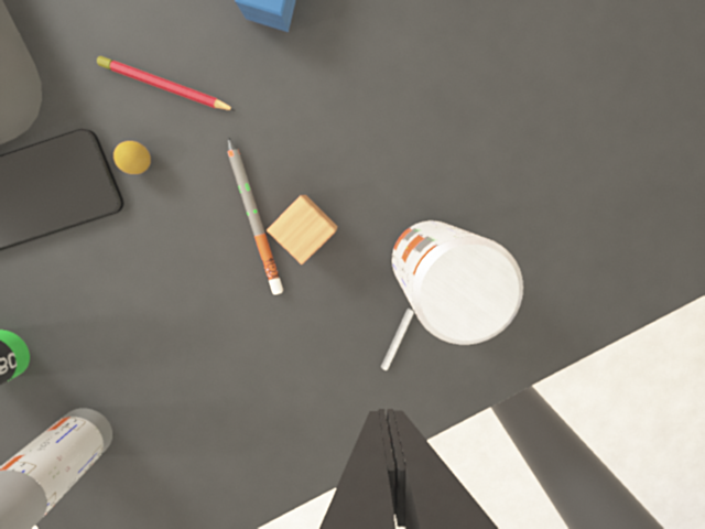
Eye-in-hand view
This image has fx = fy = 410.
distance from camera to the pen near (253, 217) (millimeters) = 341
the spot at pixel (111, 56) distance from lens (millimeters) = 326
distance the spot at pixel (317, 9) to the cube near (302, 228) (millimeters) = 174
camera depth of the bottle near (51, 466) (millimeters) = 315
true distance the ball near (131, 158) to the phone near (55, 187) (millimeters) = 79
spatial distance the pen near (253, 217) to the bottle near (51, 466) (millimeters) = 248
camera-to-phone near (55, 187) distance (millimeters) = 336
